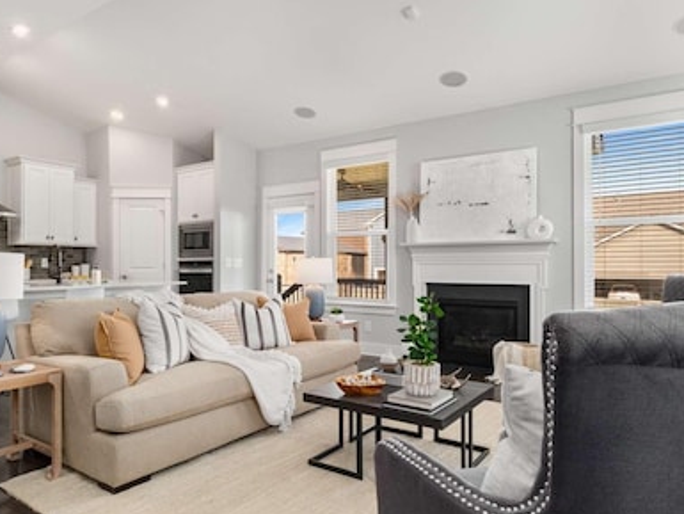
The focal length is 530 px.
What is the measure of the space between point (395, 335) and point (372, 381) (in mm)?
3261

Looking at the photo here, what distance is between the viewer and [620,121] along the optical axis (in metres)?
4.78

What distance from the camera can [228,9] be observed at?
4.49m

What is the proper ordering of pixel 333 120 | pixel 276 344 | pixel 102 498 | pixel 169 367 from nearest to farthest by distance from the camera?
pixel 102 498
pixel 169 367
pixel 276 344
pixel 333 120

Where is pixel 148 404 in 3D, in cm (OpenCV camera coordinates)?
(-96, 73, 256)

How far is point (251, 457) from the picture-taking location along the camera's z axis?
2.92 metres

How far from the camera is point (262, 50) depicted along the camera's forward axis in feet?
16.5

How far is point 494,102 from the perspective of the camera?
5295mm

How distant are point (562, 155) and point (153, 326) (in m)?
3.96

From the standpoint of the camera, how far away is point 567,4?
3927 mm

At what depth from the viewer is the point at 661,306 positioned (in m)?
0.96

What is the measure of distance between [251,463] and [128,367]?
0.85 m

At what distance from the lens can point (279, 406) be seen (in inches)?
130

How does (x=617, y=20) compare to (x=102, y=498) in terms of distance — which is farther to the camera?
(x=617, y=20)

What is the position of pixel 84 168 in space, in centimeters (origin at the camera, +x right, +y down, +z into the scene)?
(-375, -129, 743)

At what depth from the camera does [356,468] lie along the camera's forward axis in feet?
9.25

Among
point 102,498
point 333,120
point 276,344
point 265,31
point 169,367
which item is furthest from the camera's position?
point 333,120

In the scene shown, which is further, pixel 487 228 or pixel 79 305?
pixel 487 228

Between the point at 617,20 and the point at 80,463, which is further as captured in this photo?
the point at 617,20

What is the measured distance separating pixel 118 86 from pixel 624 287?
574 cm

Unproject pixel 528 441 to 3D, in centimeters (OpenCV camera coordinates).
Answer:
(40, 40, 117)

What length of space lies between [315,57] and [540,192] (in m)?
2.51

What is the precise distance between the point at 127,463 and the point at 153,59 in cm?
433
